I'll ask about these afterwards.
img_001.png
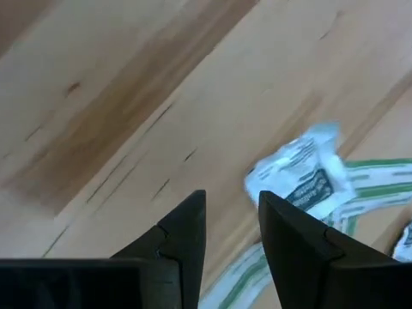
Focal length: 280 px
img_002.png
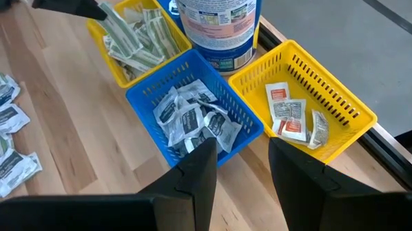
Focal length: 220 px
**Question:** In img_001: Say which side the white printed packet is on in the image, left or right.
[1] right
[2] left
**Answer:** 1

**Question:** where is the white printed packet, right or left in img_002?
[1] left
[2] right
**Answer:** 1

